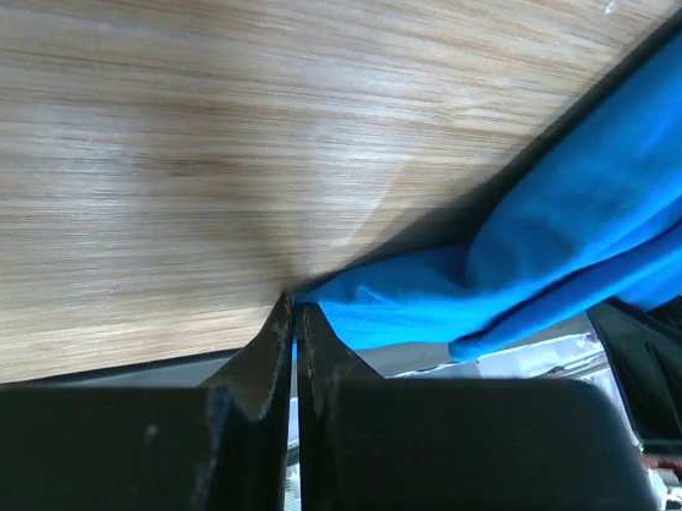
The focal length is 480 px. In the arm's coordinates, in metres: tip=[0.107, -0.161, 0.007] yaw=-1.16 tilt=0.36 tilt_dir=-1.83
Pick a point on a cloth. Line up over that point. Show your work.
Cloth: at (598, 224)
Going straight down, the gripper lands at: (295, 297)
Error right in the picture ~ 0.066 m
Error up in the picture ~ 0.047 m
Picture right, in the arm's axes = (cos(yaw), sin(yaw)) = (cos(-1.16), sin(-1.16)) = (0.399, -0.917)
Picture up, in the arm's axes = (-sin(yaw), cos(yaw)) = (0.917, 0.399)
Move = error right * picture right + error up * picture up = 0.066 * (0.399, -0.917) + 0.047 * (0.917, 0.399) = (0.069, -0.042) m
Goal = tip + move = (0.107, -0.161) + (0.069, -0.042) = (0.176, -0.203) m
Distance to move = sqrt(0.069**2 + (-0.042)**2) = 0.081 m
Lined up already (within 0.02 m)? 0.081 >= 0.02, so no
